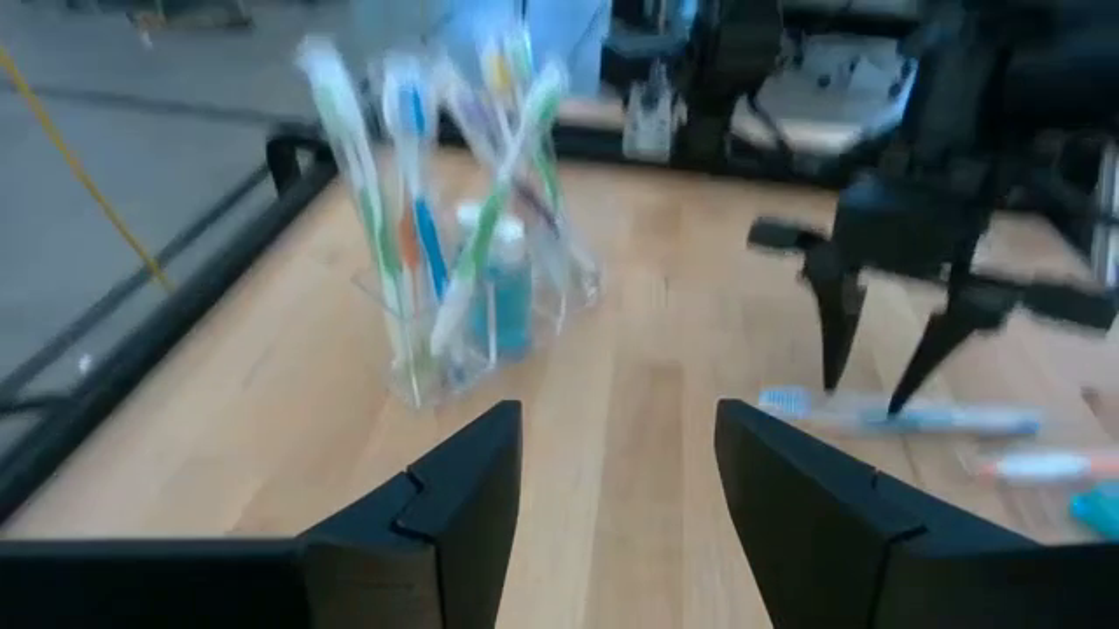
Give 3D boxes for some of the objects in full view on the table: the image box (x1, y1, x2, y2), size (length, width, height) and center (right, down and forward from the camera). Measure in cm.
- teal plastic object: [470, 264, 533, 362]; [4.2, 0.9, 7.6]; [-3.6, 0.3, 36.7] cm

